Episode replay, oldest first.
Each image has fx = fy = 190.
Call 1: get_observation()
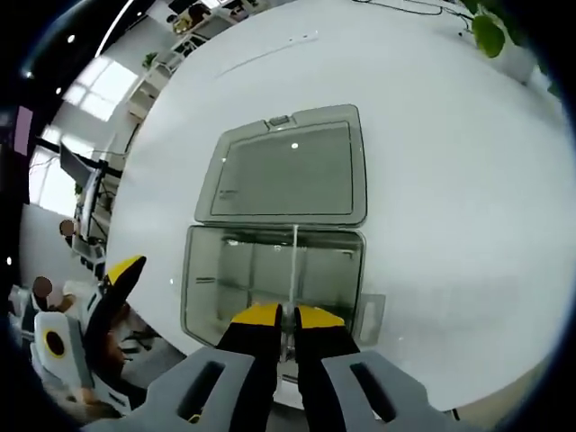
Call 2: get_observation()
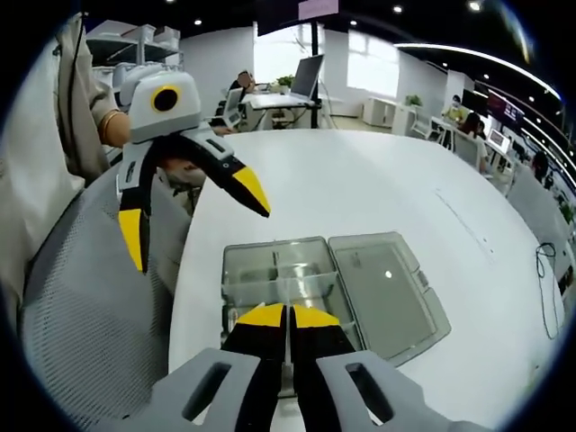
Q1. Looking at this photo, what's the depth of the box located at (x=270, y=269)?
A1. Looks like 236 millimetres.

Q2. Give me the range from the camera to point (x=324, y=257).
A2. Estimated at 217 millimetres.

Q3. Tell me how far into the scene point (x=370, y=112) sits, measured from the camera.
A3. Depth: 3774 millimetres.

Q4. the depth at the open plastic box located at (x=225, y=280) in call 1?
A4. It's roughly 198 millimetres from the lens.

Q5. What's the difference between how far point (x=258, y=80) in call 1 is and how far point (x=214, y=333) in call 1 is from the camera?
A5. My estimate is 104 millimetres.

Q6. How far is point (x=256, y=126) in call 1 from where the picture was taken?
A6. Roughly 192 millimetres.

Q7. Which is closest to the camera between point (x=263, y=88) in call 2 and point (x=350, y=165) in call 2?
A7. The nearer one is point (x=350, y=165) in call 2.

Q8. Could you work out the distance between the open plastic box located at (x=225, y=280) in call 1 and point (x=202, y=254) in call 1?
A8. Just about 40 millimetres.

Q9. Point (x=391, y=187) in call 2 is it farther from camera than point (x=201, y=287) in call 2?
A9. Yes

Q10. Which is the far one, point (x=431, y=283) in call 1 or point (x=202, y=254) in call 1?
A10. That would be point (x=202, y=254) in call 1.

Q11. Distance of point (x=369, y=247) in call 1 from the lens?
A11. The camera is 149 millimetres from point (x=369, y=247) in call 1.

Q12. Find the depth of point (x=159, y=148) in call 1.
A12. Its depth is about 369 millimetres.

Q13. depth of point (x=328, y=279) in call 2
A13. The depth is 179 millimetres.

